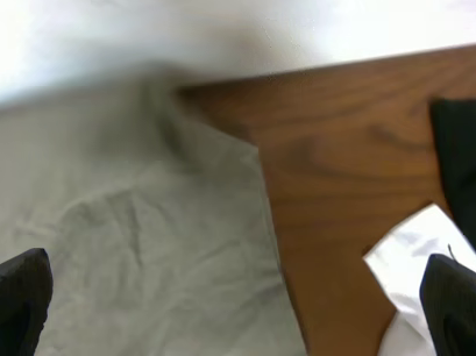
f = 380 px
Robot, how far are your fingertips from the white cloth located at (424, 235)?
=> Something like 9.8 in.
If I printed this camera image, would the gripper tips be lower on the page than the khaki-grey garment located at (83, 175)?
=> Yes.
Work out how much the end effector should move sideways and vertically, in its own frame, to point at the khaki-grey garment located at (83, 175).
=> Aligning the claw with the khaki-grey garment located at (83, 175) in the end effector's frame takes 4.7 in left and 2.9 in down.
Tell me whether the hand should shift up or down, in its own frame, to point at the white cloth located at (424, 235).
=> To aim directly at the white cloth located at (424, 235), the end effector must shift, in its own frame, down.
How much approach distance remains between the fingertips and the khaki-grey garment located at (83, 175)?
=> 7.3 in or so.
